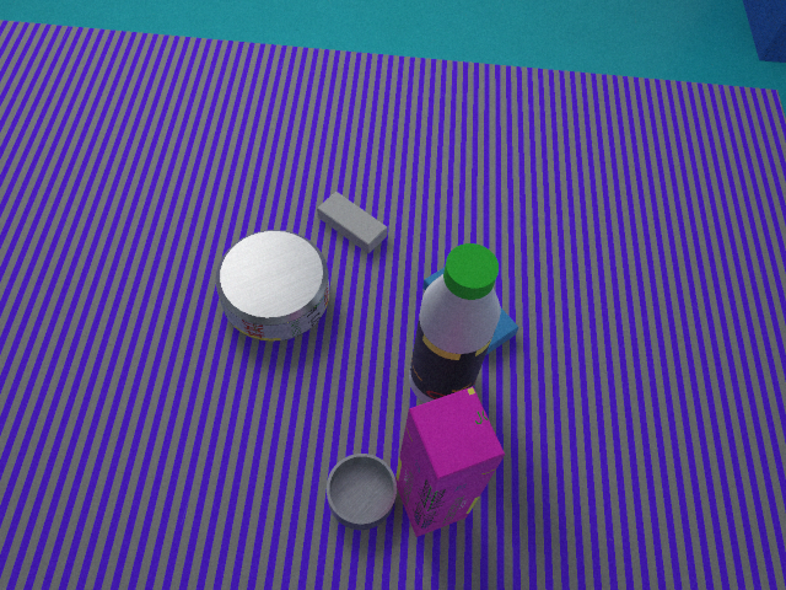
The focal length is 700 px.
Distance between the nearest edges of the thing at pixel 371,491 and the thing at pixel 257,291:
107 millimeters
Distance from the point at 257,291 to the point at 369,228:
114 millimeters
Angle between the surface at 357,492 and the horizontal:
0 deg
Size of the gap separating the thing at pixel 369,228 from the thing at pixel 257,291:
36 millimeters
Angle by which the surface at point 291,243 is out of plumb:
90 deg
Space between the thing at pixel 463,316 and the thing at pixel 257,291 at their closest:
80 millimeters
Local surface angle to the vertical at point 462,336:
19 deg
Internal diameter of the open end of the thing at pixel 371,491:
43 millimeters
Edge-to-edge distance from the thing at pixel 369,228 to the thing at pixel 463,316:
99 millimeters
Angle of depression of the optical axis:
60 deg
